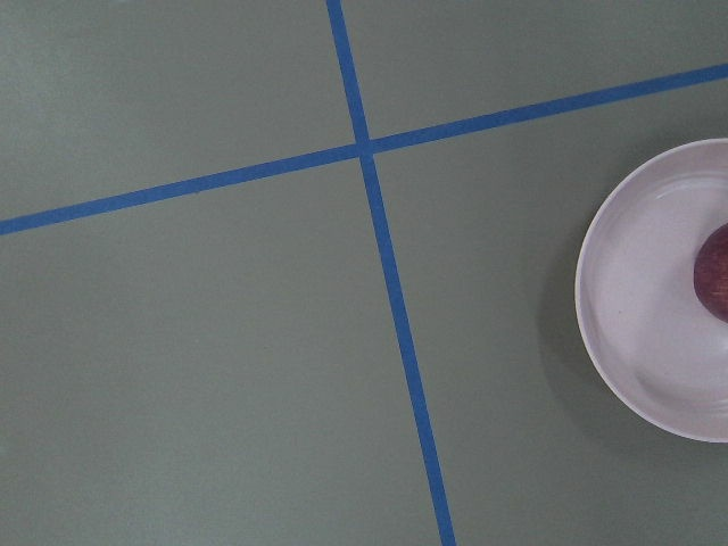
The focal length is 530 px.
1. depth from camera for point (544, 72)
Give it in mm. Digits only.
369
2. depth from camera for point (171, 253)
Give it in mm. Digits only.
373
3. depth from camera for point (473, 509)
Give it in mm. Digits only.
374
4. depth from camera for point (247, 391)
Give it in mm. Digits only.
373
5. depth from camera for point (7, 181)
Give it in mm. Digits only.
375
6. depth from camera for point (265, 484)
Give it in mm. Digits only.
374
